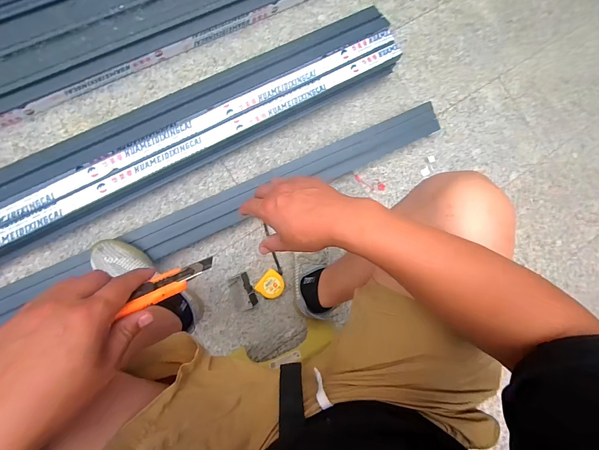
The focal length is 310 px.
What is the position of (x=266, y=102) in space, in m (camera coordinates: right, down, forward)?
(-0.083, -0.314, 0.782)

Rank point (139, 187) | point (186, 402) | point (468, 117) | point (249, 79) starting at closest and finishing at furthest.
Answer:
1. point (186, 402)
2. point (139, 187)
3. point (249, 79)
4. point (468, 117)

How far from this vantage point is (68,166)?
0.746m

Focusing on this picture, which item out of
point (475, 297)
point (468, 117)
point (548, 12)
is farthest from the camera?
point (548, 12)

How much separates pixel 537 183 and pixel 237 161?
928 mm

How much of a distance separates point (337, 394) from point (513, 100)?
42.22 inches

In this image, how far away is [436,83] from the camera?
3.147 ft

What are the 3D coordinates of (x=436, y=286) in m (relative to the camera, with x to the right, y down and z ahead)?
(0.137, 0.061, 0.306)

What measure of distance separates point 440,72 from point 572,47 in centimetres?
49.8

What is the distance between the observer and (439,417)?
415 mm

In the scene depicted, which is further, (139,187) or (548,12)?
(548,12)

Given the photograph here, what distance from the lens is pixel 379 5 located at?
3.192 feet

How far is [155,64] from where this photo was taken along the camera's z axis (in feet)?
2.742

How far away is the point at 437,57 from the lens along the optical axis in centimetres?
96.8

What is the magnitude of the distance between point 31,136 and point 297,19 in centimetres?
79.4

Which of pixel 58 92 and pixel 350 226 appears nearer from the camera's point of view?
pixel 350 226

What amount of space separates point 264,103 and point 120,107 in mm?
392

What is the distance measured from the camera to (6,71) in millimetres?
733

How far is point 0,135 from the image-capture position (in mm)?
761

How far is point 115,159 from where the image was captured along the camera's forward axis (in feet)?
2.352

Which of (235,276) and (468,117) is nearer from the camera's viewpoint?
(235,276)

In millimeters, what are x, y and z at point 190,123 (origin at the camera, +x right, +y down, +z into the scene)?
(-268, -249, 753)

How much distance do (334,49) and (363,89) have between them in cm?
14.6
